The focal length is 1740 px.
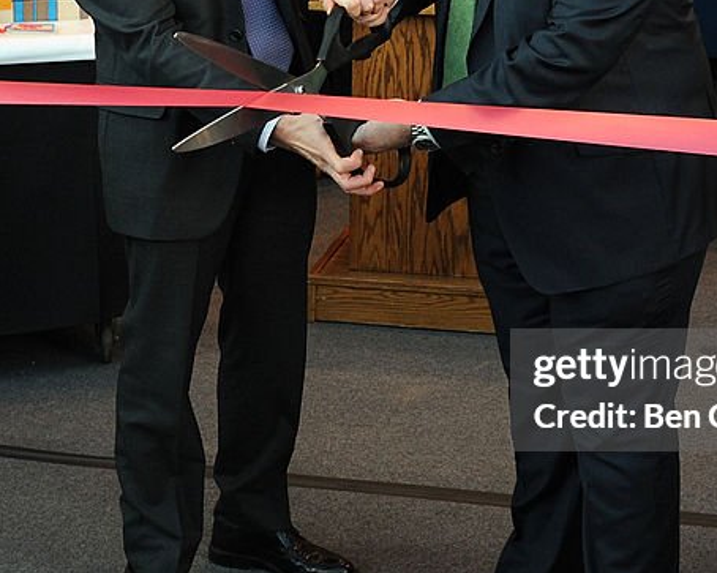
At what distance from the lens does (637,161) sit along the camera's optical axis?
2.32 meters

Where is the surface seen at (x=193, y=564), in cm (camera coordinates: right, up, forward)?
(-29, -48, 307)

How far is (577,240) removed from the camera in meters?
2.35

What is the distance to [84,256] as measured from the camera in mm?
4006

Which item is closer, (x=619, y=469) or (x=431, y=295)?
(x=619, y=469)

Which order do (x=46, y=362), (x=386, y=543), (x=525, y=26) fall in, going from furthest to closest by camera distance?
(x=46, y=362) > (x=386, y=543) > (x=525, y=26)

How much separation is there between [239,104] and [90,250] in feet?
5.46

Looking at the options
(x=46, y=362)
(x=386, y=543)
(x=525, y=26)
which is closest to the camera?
(x=525, y=26)

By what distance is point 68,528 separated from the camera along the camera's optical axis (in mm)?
3201

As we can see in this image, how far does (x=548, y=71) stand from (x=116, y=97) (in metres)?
0.66

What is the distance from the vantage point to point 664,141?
7.23 ft

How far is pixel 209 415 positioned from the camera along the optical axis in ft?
12.6

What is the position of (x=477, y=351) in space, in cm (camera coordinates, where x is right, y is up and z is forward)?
(29, -16, 431)

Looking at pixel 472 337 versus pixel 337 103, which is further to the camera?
pixel 472 337

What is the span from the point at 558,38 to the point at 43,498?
158 centimetres

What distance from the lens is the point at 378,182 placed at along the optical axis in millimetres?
2451

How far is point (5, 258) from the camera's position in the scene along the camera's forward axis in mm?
3952

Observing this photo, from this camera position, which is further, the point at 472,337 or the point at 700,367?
the point at 472,337

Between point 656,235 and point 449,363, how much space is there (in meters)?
1.88

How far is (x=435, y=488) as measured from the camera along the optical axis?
3406 mm

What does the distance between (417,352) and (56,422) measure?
3.19 feet

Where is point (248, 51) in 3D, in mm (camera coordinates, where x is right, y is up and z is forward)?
(-167, 357, 2621)

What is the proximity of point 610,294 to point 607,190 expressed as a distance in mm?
148
